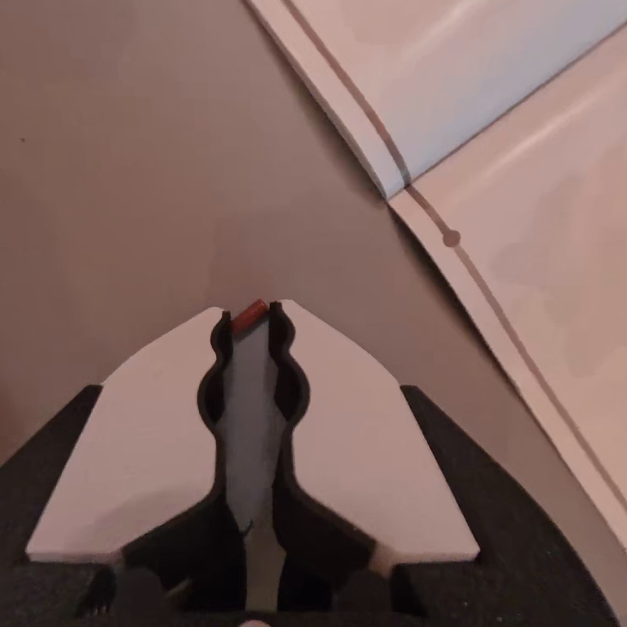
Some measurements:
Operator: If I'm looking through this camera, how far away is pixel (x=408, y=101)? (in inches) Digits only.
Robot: 5.4
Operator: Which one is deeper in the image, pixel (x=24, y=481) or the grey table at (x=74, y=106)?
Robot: grey table at (x=74, y=106)
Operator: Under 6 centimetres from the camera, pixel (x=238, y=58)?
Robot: no
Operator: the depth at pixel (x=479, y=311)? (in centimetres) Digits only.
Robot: 14.9
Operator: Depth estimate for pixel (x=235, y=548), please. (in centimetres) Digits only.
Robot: 15.5
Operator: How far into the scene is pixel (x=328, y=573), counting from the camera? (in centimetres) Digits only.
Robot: 7.0
